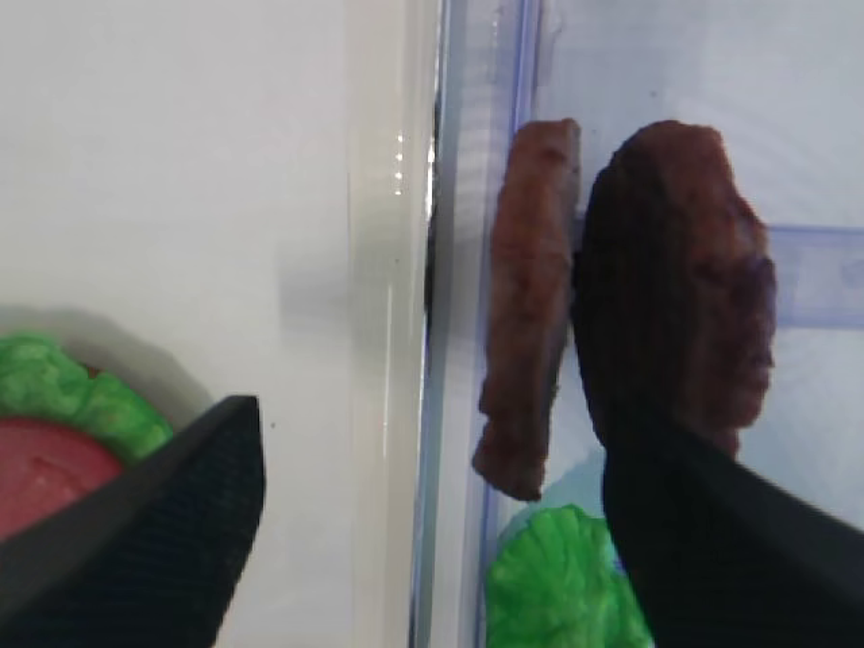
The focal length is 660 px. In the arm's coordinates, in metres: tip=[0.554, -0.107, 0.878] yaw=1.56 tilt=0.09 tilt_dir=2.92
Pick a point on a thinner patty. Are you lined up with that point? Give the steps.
Thinner patty: at (535, 311)
Going straight down, the gripper lands at: (426, 294)
Error right in the image ~ 0.020 m
Error up in the image ~ 0.022 m, ignoring height (the point only appears below the landing spot because of the viewpoint)
Image right, in the arm's axes = (cos(yaw), sin(yaw)) = (cos(1.56), sin(1.56)) = (0.011, 1.000)
Image up, in the arm's axes = (-sin(yaw), cos(yaw)) = (-1.000, 0.011)
Move = error right * image right + error up * image up = 0.020 * (0.011, 1.000) + 0.022 * (-1.000, 0.011) = (-0.022, 0.020) m
New position = tip + move = (0.554, -0.107) + (-0.022, 0.020) = (0.532, -0.087) m
Distance to move = sqrt((-0.022)**2 + 0.020**2) = 0.030 m
Lined up (within 0.02 m)? 0.030 >= 0.02, so no
